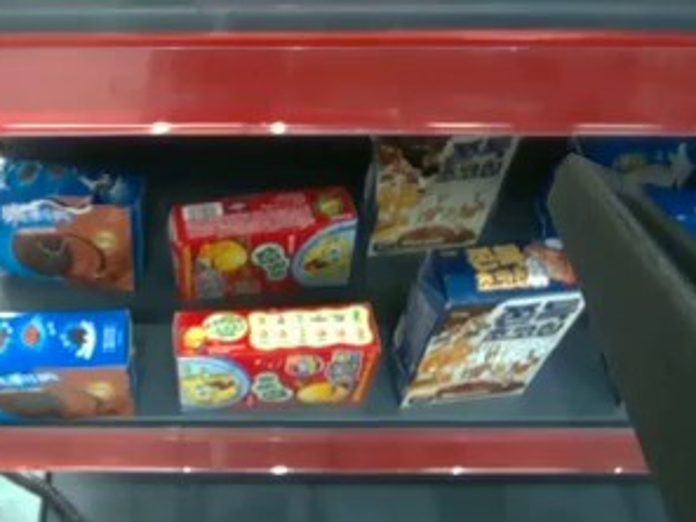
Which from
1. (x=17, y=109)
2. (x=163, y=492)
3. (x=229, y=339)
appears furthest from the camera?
(x=163, y=492)

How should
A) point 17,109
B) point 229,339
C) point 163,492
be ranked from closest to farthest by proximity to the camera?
point 17,109, point 229,339, point 163,492

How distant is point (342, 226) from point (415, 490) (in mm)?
516

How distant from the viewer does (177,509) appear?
0.93m

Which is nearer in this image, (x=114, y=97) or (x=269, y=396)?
(x=114, y=97)

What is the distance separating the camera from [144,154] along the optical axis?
2.046 feet

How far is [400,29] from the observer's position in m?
0.29

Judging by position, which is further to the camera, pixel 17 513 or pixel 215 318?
pixel 17 513

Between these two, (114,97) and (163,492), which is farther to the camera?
(163,492)

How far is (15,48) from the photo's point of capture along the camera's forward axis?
259 millimetres

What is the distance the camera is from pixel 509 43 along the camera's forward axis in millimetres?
300

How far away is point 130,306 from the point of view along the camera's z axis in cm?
63.0

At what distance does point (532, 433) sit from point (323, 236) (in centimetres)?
23.2

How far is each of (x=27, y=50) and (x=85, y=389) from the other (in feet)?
1.11

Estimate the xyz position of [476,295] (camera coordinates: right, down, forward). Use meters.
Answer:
(0.081, 0.021, 0.538)

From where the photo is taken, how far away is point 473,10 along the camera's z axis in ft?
0.97

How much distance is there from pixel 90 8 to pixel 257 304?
40.5cm

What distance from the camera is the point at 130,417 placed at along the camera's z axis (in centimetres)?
58.6

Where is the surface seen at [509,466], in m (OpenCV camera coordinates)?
(0.129, 0.170, 0.697)

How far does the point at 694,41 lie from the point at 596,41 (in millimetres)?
38

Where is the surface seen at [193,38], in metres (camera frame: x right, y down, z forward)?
(-0.055, -0.080, 0.272)

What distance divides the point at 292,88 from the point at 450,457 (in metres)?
0.46

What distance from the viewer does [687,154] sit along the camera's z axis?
2.194 ft
